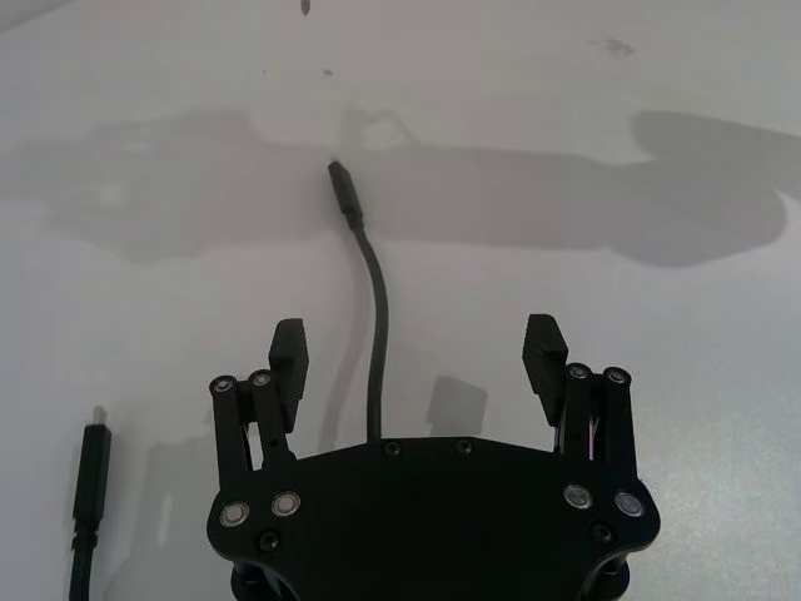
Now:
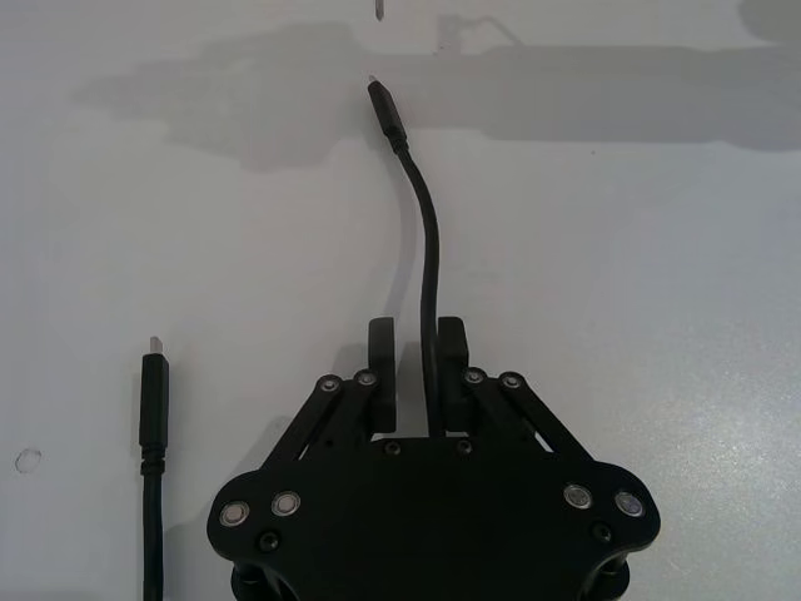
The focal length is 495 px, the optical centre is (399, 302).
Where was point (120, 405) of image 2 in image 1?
[58, 476]
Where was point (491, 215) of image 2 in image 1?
[433, 298]
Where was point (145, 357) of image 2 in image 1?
[87, 428]
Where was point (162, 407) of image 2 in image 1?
[100, 480]
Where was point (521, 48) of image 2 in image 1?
[471, 141]
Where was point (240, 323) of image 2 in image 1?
[187, 395]
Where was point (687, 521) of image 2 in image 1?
out of view
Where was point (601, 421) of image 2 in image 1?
hidden
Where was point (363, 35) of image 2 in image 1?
[327, 119]
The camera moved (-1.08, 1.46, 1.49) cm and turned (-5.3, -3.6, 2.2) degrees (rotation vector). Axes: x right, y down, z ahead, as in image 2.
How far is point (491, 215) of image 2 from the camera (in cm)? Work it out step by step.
Match in image 1: (433, 298)
Lens distortion: small
Without the rotation = (433, 298) rotated by (5.3, 3.6, -2.2) degrees = (464, 250)
Disparity in y = 250 - 215 = 35 px
Pixels from centre = 250 - 302 = -52 px
Depth = (focal length * move down - pixels from centre * move ahead) / disparity = (495 * 1.46 - (-52) * 1.49) / 35 = (722.7 - (-77.48)) / 35 = 800.18 / 35 = 22.9 cm
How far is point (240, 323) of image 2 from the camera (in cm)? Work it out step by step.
Match in image 1: (187, 395)
Lens distortion: small
Without the rotation = (187, 395) rotated by (5.3, 3.6, -2.2) degrees = (228, 354)
Disparity in y = 354 - 323 = 31 px
Pixels from centre = 354 - 302 = 52 px
Depth = (focal length * move down - pixels from centre * move ahead) / disparity = (495 * 1.46 - 52 * 1.49) / 31 = (722.7 - 77.48) / 31 = 645.22 / 31 = 20.8 cm
